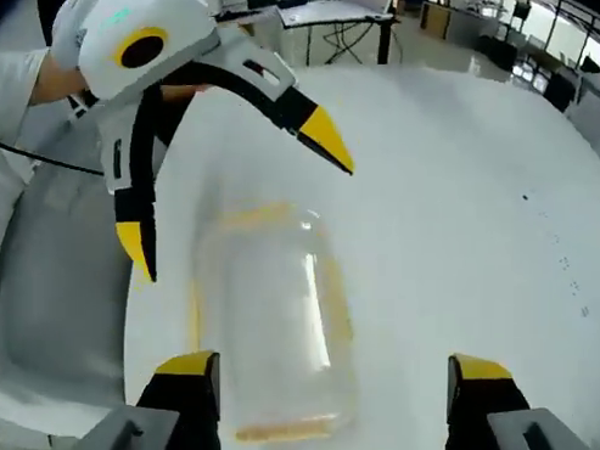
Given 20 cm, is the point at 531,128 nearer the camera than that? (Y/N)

N

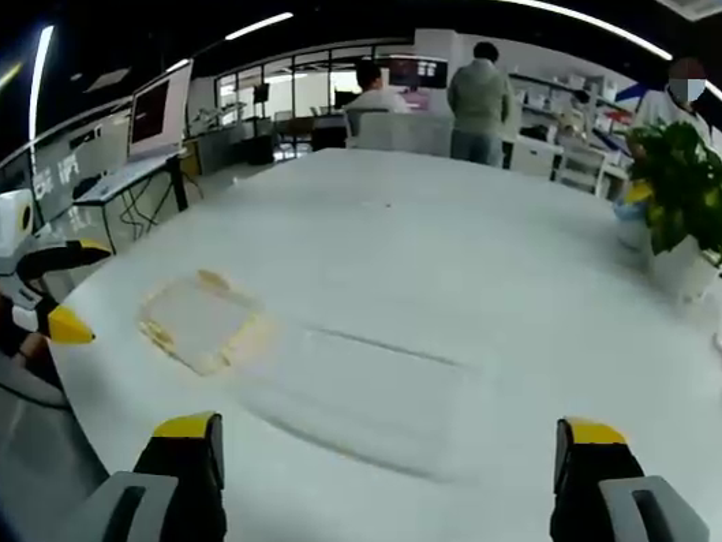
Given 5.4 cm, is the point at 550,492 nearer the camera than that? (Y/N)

N

